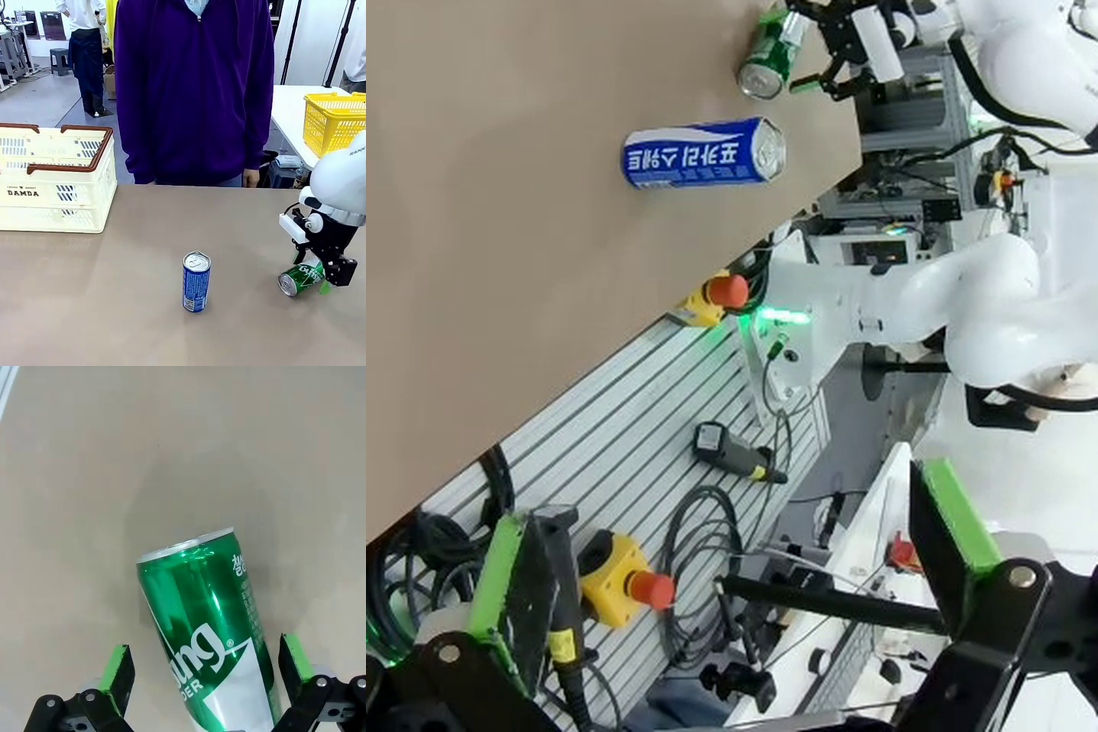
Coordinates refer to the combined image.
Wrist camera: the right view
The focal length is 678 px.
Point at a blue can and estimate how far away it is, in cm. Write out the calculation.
Pixel: (703, 157)
Edges: (620, 167), (784, 147)
Size in pixels = sqrt((784 - 620)^2 + (167 - 147)^2) = 165 px
Actual size: about 14.1 cm
Depth = focal length * actual size / size in pixels = 678 * 14.1 / 165 = 57.9 cm
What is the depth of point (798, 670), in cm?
96.6
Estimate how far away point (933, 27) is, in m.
0.598
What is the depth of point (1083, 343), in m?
0.736
